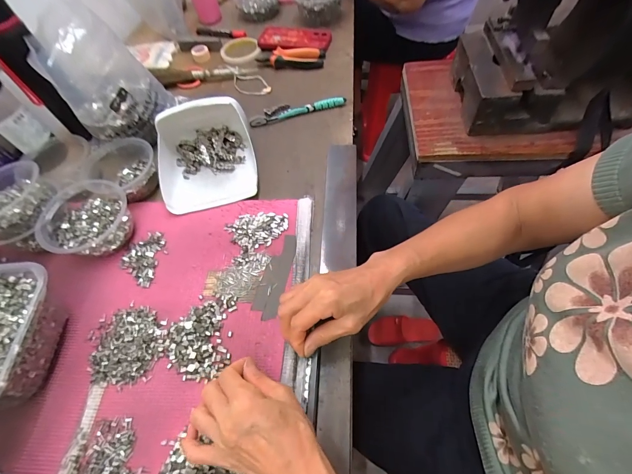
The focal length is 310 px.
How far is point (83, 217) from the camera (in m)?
0.418
